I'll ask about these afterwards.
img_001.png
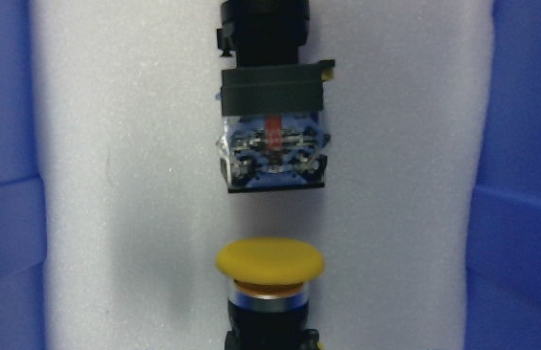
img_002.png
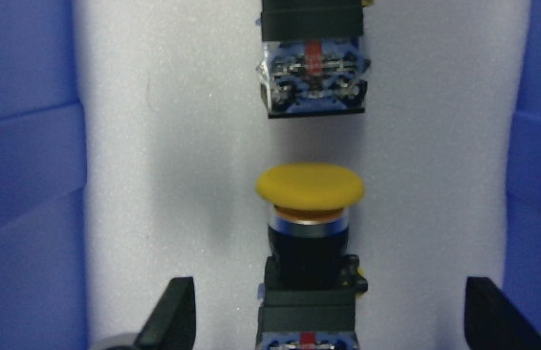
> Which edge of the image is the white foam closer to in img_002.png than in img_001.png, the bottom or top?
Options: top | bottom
top
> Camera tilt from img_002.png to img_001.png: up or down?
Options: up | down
up
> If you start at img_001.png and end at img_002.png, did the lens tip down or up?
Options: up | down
down
